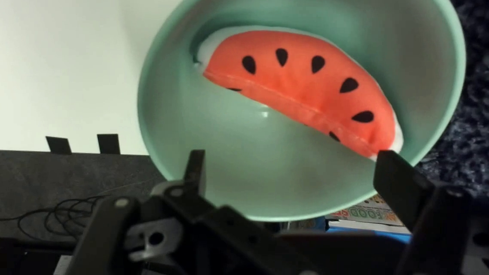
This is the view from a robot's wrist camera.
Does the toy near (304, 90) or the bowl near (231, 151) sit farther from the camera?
The bowl, I'd say.
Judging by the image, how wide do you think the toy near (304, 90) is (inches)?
2.1 inches or so.
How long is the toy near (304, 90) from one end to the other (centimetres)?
Best guess, 12.3 centimetres.
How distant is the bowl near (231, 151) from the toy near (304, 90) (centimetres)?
Estimated: 6.9 centimetres.
